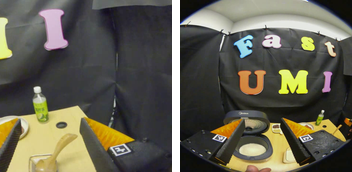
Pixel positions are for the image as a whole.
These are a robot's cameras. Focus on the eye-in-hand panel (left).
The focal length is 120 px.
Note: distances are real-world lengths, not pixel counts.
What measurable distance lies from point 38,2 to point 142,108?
1063mm

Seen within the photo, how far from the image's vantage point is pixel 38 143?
41.4 cm

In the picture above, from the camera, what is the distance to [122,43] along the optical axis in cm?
78.3

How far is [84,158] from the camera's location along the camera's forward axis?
35.2 centimetres

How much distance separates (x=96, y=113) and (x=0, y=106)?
76.4 centimetres

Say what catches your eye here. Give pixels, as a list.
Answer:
- chopstick holder (44,168)

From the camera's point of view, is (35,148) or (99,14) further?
(99,14)

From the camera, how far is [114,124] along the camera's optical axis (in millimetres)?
1052

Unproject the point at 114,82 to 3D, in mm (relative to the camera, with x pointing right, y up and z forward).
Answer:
(230, 29, 946)

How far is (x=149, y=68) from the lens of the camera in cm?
65.3

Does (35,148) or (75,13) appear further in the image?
(75,13)

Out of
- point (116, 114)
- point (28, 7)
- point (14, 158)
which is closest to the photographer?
point (14, 158)

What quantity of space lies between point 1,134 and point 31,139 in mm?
430

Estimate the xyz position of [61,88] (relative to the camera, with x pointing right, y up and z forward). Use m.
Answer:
(-0.174, -0.025, 0.828)

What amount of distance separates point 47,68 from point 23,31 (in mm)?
321

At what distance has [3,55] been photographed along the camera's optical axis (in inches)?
22.33

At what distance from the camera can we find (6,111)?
2.206ft

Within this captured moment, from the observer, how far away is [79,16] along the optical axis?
28.36 inches
